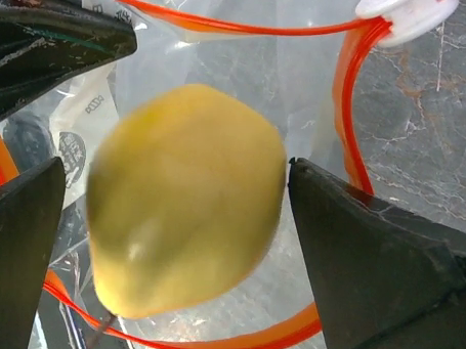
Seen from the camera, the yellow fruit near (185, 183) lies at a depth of 12.0 cm.
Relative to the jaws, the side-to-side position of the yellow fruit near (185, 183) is 0.3 cm to the right.
